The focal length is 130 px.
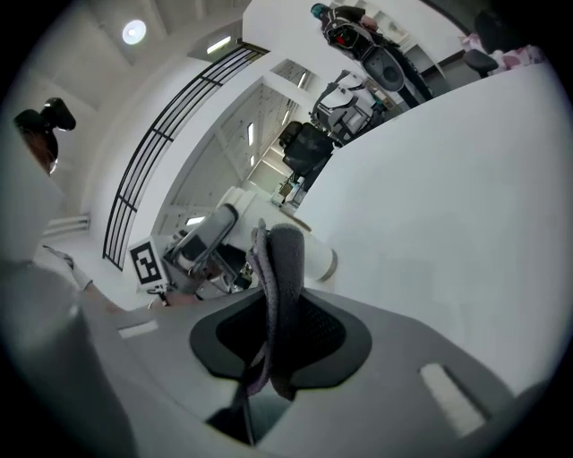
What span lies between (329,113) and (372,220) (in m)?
2.426

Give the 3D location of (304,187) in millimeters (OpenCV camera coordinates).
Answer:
(309, -568, 2110)

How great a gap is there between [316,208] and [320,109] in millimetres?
2315

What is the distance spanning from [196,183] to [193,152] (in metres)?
1.272

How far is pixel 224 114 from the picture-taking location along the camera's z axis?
1.989 m

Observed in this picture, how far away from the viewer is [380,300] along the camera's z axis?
11.6cm

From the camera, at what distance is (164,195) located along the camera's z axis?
1856 mm

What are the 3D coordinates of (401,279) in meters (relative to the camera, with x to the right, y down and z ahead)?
(0.121, 0.059, 0.109)

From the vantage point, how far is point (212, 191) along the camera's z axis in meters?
4.109

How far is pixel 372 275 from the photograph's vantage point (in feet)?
0.469

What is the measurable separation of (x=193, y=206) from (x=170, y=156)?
1.978 meters

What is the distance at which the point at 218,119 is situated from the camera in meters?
1.926

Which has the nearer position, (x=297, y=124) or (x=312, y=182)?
(x=297, y=124)

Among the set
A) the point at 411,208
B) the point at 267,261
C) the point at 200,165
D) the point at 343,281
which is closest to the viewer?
the point at 267,261

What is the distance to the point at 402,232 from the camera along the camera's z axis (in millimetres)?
136

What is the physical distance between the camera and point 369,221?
0.196 m

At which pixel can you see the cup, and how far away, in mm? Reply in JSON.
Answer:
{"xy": [309, 254], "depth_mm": 201}

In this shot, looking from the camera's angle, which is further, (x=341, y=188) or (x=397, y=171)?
(x=341, y=188)

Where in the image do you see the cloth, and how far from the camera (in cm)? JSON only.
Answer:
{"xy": [282, 294], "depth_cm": 7.8}
